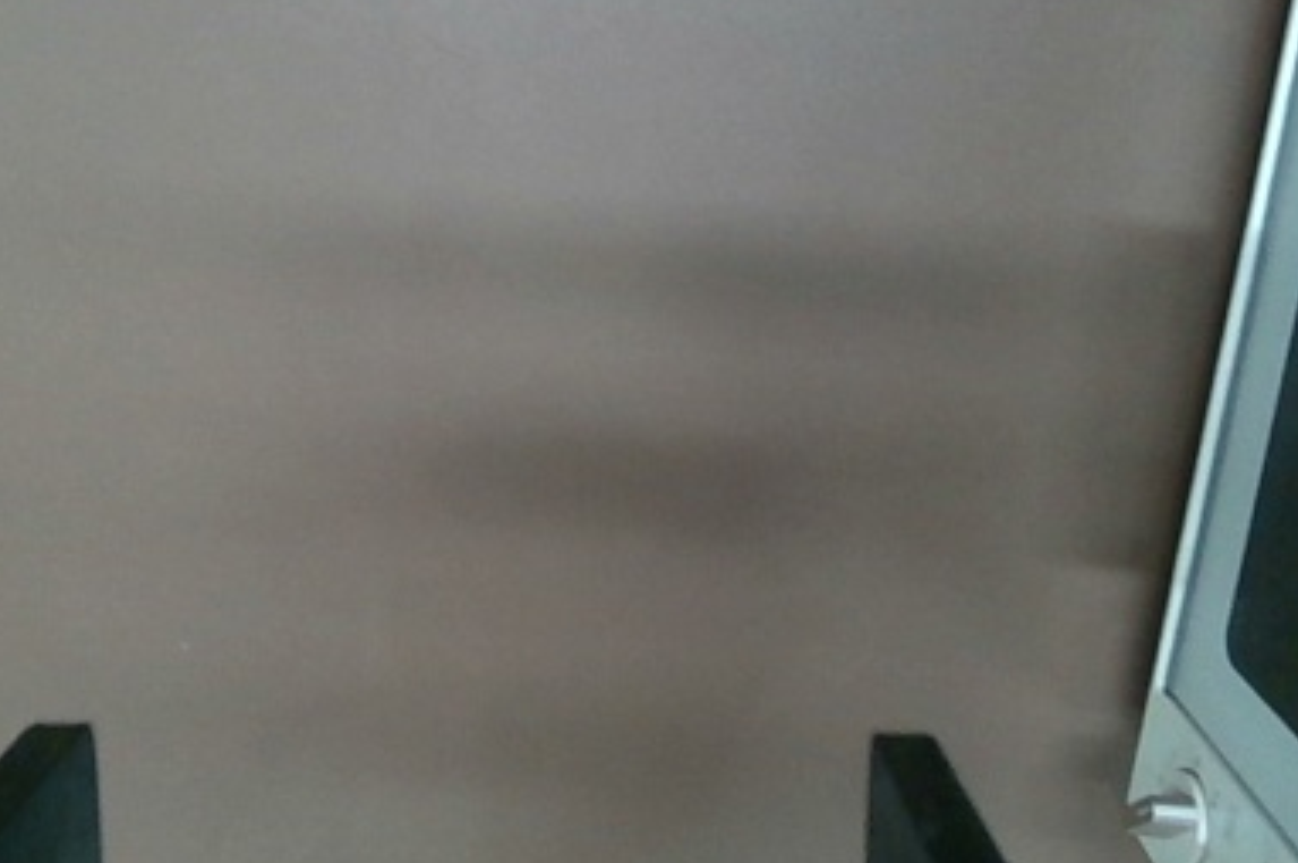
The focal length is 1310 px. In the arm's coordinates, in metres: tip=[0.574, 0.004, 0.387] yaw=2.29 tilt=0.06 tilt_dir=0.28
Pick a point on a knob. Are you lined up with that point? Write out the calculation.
Knob: at (1160, 813)
Spot straight below the gripper: (592, 245)
Gap right in the image ≈ 0.213 m
Gap up in the image ≈ -0.208 m
Image right, in the arm's axes = (cos(yaw), sin(yaw)) = (cos(2.29), sin(2.29)) = (-0.659, 0.752)
Image up, in the arm's axes = (-sin(yaw), cos(yaw)) = (-0.752, -0.659)
Move = gap right × image right + gap up × image up = 0.213 × (-0.659, 0.752) + (-0.208) × (-0.752, -0.659) = (0.016, 0.297) m
Goal = tip + move = (0.574, 0.004) + (0.016, 0.297) = (0.590, 0.301) m
Distance to move = √(0.016² + 0.297²) = 0.297 m
Lined up (within 0.02 m)? 0.297 ≥ 0.02, so no
